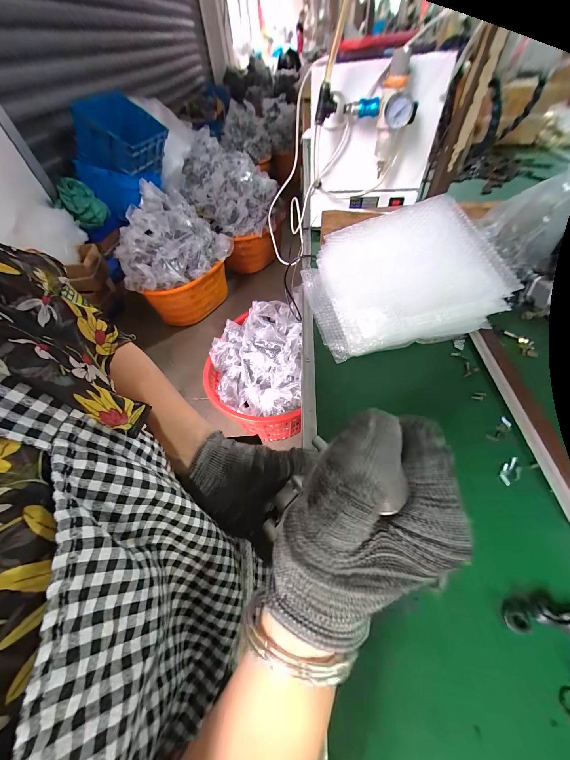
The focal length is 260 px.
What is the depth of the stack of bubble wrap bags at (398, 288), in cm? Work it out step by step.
Edges: (313, 313), (495, 249)
Physical span ≈ 30.8 cm
Span in pixels = √((495 − 313)² + (313 − 249)²) = 193 px
Depth = focal length × physical span / span in pixels = 260 × 30.8 / 193 = 41.5 cm
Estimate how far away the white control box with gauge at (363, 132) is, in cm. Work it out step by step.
Edges: (381, 58), (381, 208)
Physical span ≈ 29.6 cm
Span in pixels = 208 − 58 = 150 px
Depth = focal length × physical span / span in pixels = 260 × 29.6 / 150 = 51.3 cm
